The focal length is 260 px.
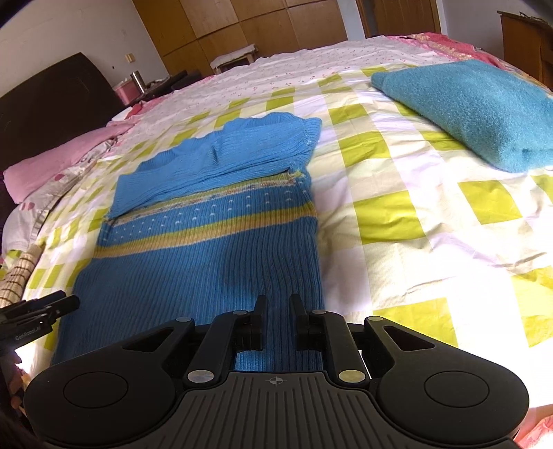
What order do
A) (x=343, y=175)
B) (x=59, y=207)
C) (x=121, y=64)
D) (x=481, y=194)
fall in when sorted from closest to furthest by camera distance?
(x=481, y=194), (x=343, y=175), (x=59, y=207), (x=121, y=64)

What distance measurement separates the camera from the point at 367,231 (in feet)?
0.695

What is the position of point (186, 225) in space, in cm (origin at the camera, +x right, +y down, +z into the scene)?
(-10.5, -1.6, 28.4)

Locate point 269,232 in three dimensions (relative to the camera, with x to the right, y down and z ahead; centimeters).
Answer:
(-0.8, -0.6, 23.9)

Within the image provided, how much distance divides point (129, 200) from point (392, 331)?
40.2 centimetres

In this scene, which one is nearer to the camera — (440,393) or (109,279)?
(440,393)

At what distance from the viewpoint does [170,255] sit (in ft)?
0.865

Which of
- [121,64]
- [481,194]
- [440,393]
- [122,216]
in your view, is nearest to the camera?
[440,393]

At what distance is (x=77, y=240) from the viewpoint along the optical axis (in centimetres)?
39.2

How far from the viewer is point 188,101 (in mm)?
856

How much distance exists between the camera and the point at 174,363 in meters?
0.064

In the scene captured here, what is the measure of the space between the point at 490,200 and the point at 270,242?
0.217 meters

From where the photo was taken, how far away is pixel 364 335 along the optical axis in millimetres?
83

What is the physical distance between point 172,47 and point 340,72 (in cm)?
222.5

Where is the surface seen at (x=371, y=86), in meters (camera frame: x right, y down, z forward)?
(0.180, -0.291, 0.407)

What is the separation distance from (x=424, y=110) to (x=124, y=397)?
15.74 inches

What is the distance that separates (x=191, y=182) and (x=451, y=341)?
322 mm

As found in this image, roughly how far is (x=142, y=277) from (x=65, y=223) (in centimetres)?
43.3

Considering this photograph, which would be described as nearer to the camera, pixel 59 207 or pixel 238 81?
pixel 59 207

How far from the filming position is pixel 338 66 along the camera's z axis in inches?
22.40

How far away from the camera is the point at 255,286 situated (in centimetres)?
20.4

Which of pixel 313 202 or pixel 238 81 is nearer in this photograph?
pixel 313 202

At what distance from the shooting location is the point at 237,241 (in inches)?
9.58
